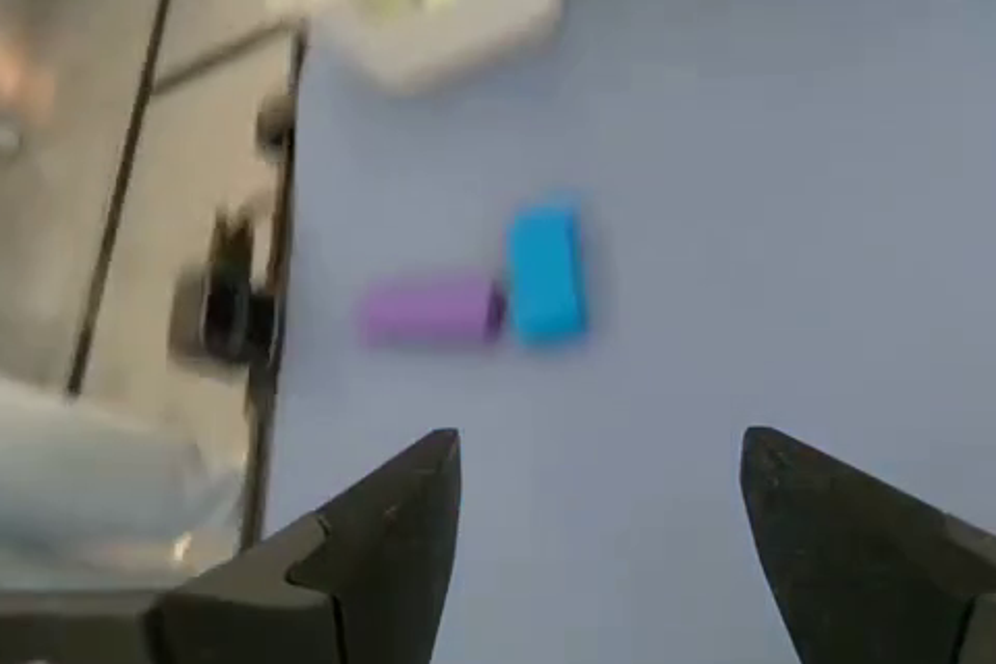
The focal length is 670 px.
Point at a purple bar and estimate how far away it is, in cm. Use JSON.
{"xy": [430, 308], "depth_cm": 31.3}
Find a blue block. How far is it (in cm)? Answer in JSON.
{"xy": [546, 274], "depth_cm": 28.9}
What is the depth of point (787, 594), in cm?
9.0
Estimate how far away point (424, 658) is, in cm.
8.4
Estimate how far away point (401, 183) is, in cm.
36.8
